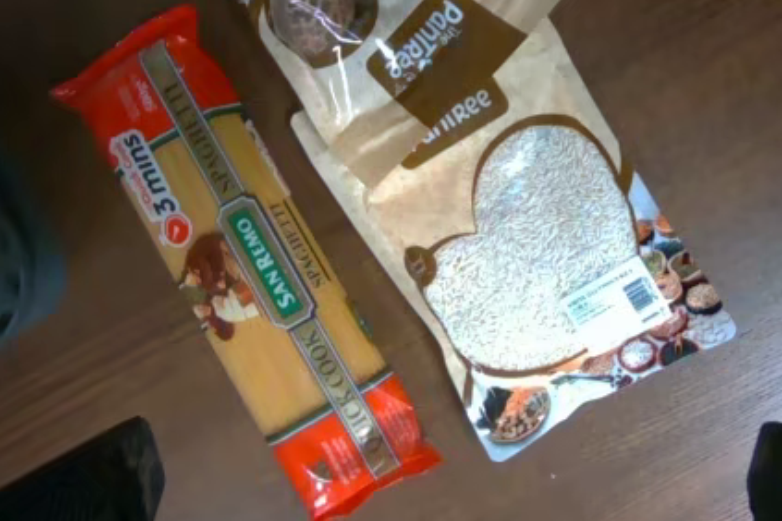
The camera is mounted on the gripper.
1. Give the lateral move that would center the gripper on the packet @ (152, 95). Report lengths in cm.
left by 17.6
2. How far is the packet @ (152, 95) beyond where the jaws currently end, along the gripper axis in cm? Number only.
27.1
